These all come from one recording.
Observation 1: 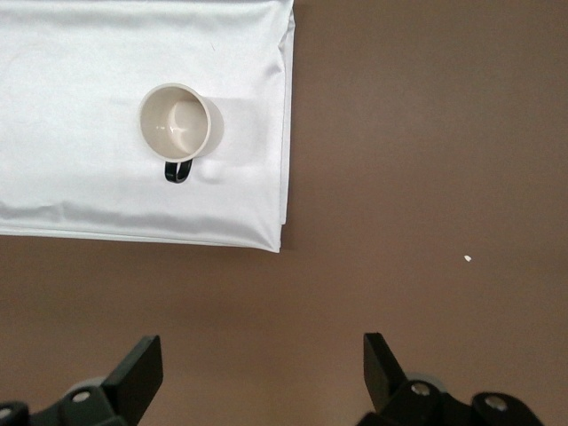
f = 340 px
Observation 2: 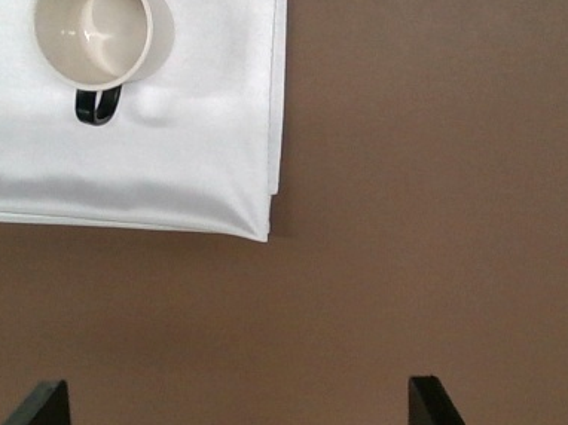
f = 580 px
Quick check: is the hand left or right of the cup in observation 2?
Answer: right
